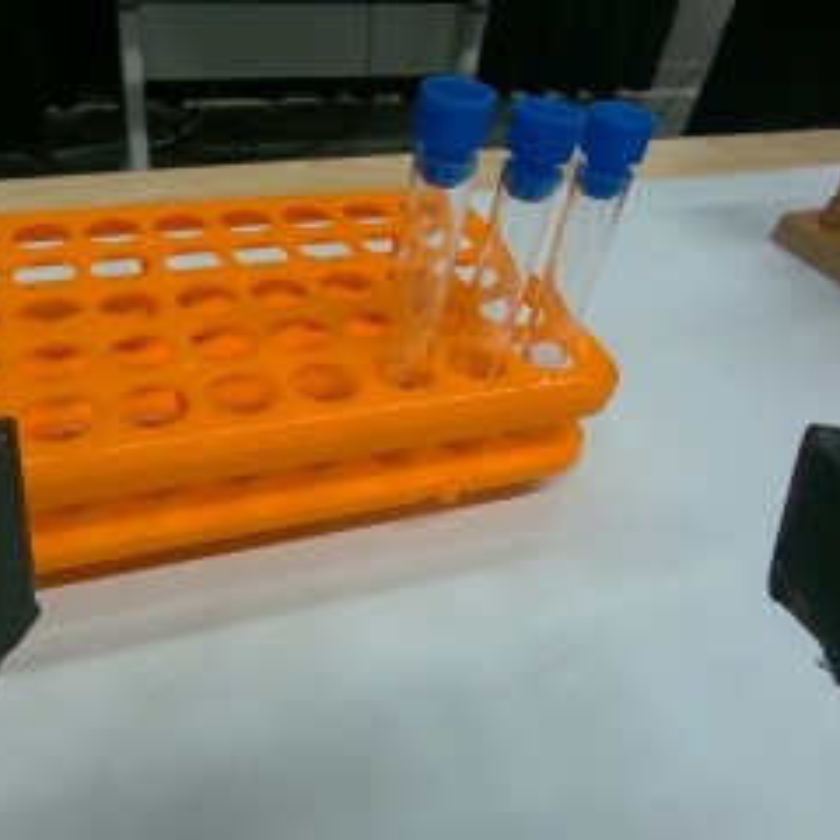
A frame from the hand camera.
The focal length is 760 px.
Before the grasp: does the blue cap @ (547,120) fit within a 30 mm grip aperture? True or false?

true

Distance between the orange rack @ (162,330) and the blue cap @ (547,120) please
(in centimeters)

11.3 cm

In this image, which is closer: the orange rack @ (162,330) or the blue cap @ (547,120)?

the blue cap

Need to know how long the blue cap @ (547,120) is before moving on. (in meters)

0.022 m

